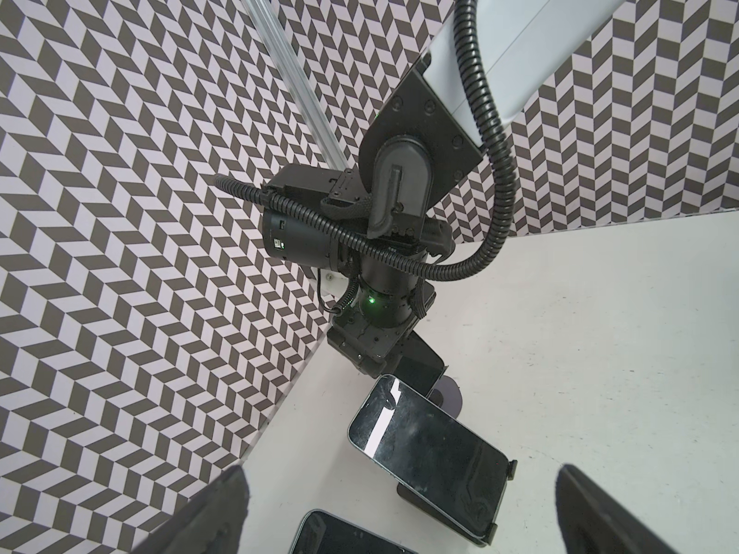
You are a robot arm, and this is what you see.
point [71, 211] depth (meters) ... 0.421
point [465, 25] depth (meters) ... 0.145
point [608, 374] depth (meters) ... 0.336
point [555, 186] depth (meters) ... 0.566
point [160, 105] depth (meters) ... 0.507
